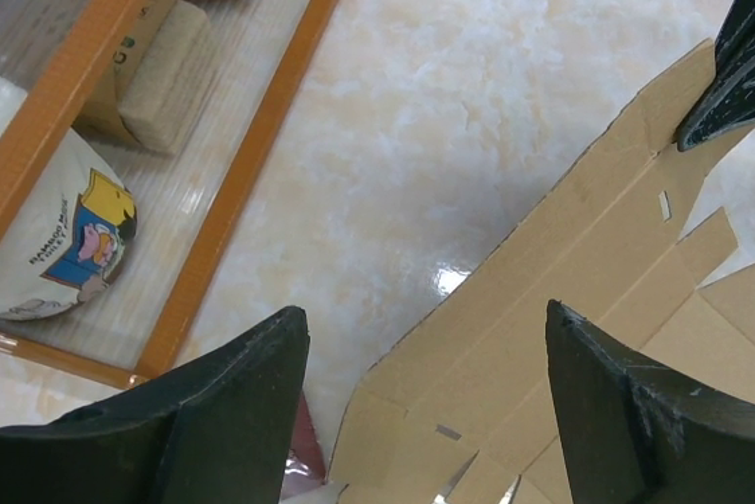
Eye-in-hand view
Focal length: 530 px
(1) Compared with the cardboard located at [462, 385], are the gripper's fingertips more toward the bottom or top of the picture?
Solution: The gripper's fingertips are nearer the top of the picture than the cardboard located at [462, 385].
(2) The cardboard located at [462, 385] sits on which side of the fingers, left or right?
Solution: Looks like right.
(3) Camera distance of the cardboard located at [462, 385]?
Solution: The camera is 271 mm from the cardboard located at [462, 385].
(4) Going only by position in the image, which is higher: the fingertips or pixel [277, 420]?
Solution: In the image, the fingertips appear higher than pixel [277, 420].
